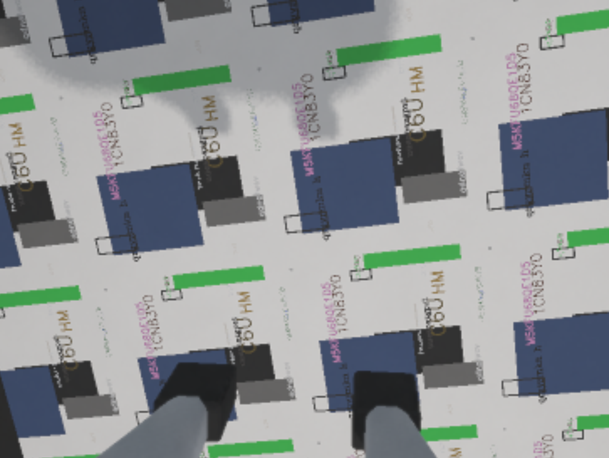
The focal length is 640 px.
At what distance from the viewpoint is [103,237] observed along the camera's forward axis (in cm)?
24.1

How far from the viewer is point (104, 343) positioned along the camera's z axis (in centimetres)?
25.1

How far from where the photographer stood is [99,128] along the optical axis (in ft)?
0.759

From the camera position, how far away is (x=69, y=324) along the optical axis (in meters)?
0.251

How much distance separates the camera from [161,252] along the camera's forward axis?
0.785ft

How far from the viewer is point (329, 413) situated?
9.69 inches

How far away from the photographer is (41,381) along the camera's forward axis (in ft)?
0.849

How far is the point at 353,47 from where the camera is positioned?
214 millimetres

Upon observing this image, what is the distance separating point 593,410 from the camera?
0.232m
